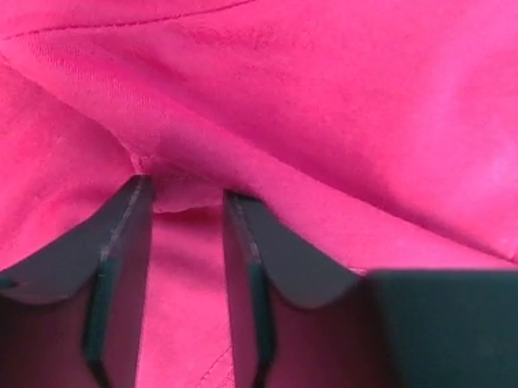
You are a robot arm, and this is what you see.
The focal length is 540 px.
[request] Tell me the sideways offset of the red cloth seen at (25,4) relative to the end effector.
[a] 0.039 meters to the right
[b] 0.039 meters to the left
[reply] [b]
[request] Along the approach direction, how far must the gripper still advance to reach the red cloth seen at (25,4)?
[a] 0.048 meters
[b] 0.025 meters
[reply] [b]
